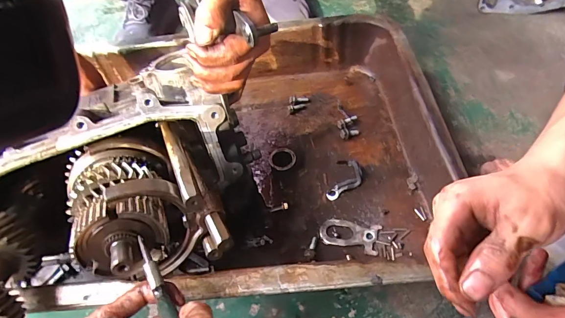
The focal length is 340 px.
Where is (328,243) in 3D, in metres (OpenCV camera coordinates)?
(0.058, 0.108, 0.433)

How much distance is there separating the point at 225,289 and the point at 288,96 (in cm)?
38.3

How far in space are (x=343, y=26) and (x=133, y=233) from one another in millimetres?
456

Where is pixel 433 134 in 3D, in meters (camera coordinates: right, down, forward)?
(0.178, -0.029, 0.400)

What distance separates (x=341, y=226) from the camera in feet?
1.45

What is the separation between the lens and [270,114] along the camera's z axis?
589mm

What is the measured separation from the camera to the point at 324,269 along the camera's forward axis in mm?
312

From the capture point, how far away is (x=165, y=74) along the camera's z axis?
1.190 feet

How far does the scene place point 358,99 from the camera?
0.59 meters

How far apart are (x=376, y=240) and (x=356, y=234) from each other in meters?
0.03

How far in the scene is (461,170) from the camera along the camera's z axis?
0.37 meters

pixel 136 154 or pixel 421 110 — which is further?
pixel 421 110

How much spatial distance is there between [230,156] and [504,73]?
0.55 metres

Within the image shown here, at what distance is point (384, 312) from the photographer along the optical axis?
0.39 metres

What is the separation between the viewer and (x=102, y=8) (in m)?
0.91

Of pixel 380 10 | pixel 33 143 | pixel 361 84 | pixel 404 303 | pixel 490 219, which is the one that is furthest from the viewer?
pixel 380 10

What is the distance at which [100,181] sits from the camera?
12.34 inches

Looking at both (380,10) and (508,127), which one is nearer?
(508,127)

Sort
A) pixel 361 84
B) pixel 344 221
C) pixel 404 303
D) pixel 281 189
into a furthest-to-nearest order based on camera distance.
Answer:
pixel 361 84 → pixel 281 189 → pixel 344 221 → pixel 404 303

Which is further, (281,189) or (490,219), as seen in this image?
(281,189)

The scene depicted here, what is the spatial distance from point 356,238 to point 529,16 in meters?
0.68

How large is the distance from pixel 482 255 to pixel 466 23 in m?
0.73

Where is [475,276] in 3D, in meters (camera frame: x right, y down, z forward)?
(0.113, 0.069, 0.199)
